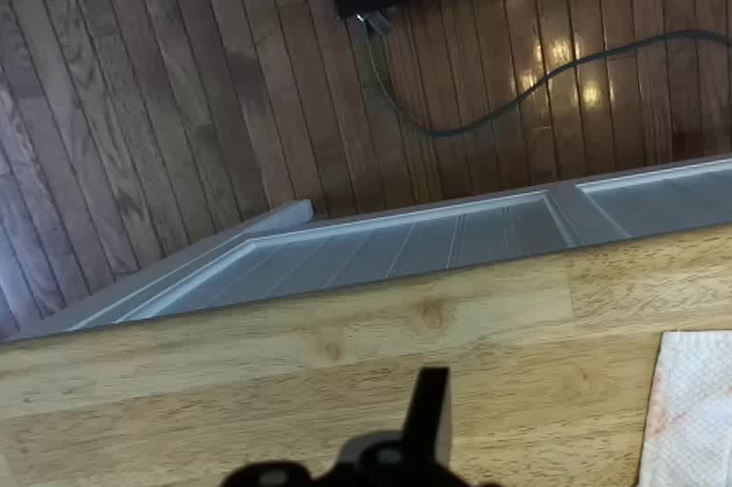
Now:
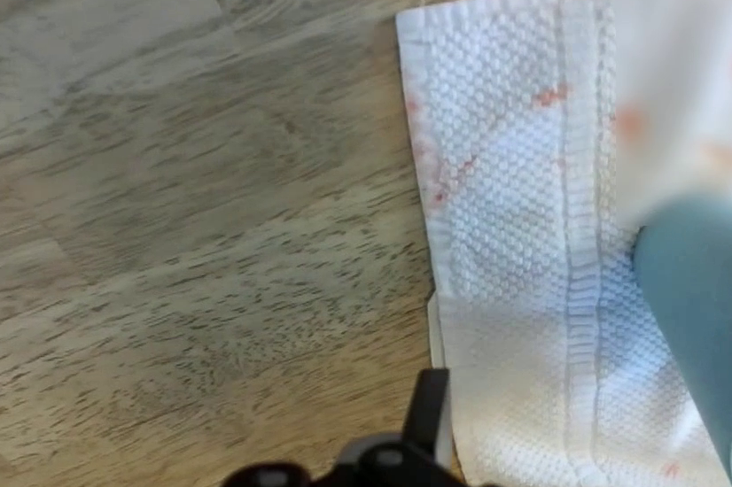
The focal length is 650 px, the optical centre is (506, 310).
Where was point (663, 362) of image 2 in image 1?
out of view
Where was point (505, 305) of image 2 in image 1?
out of view
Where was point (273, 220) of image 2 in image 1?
[555, 424]
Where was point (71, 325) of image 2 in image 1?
hidden
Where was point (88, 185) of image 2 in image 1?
[465, 386]
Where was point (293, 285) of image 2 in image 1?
[552, 463]
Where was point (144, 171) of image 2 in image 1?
[498, 384]
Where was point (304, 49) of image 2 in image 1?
[608, 340]
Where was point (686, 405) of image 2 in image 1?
out of view
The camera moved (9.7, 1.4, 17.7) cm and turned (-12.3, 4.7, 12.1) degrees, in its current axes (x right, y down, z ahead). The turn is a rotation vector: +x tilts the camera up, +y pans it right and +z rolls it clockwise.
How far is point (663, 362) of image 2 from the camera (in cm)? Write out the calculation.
Same point in image 1: out of view, so can't triangulate
Depth by eye ≈ 33.0 cm
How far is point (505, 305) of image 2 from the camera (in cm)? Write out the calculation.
Same point in image 1: out of view, so can't triangulate
Depth by eye ≈ 29.6 cm
